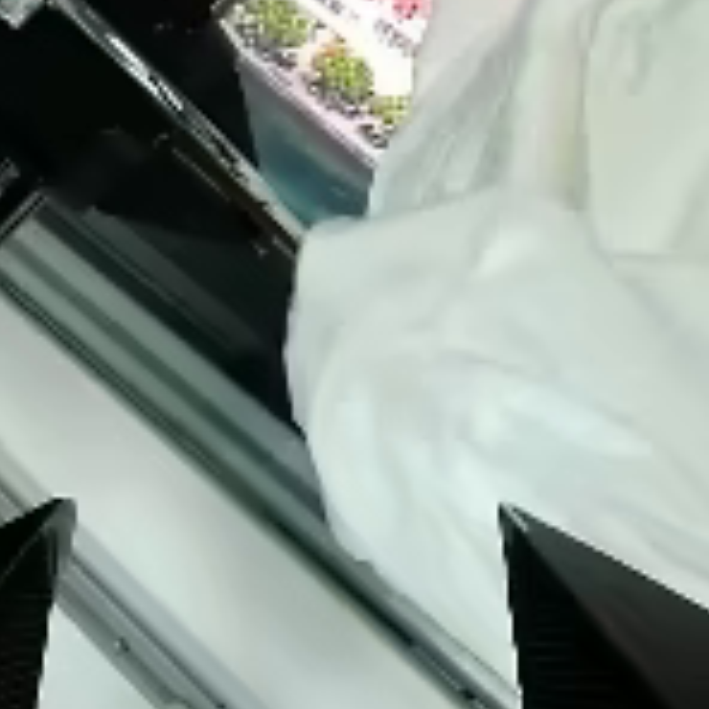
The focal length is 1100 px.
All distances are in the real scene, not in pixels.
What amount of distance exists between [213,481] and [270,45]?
20.7 centimetres

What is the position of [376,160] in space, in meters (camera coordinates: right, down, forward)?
(0.009, -0.086, 0.495)

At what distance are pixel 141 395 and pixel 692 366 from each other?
0.914 ft

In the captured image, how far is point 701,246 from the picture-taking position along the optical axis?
1.270ft

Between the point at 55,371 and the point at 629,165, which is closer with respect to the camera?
the point at 629,165

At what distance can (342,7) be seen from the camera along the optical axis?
20.06 inches

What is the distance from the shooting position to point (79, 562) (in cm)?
54.5

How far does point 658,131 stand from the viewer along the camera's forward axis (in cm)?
39.8

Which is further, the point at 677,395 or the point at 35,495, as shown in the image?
the point at 35,495

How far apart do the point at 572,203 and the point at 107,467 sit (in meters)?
0.271

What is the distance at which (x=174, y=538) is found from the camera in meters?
0.528

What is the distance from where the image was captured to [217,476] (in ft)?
1.717

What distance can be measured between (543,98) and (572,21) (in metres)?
0.032

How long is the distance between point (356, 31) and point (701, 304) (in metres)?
0.217

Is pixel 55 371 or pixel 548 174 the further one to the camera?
pixel 55 371

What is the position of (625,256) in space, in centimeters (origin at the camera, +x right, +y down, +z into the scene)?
(9.0, -3.2, 37.7)

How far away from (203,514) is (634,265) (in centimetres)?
24.7

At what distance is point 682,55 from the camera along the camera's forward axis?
15.75 inches

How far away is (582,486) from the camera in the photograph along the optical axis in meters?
0.363

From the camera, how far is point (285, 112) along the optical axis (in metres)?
0.514

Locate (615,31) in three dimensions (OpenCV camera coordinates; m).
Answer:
(0.093, -0.116, 0.411)
